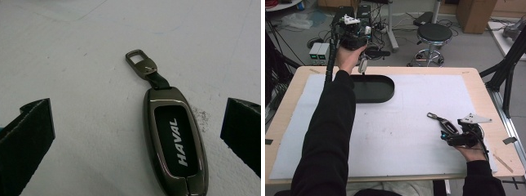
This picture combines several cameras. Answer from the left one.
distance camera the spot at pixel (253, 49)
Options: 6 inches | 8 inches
8 inches

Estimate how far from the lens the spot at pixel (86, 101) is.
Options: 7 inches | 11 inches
7 inches

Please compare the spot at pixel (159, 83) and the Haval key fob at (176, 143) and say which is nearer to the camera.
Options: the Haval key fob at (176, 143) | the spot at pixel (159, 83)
the Haval key fob at (176, 143)

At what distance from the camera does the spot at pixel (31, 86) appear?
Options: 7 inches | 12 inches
7 inches

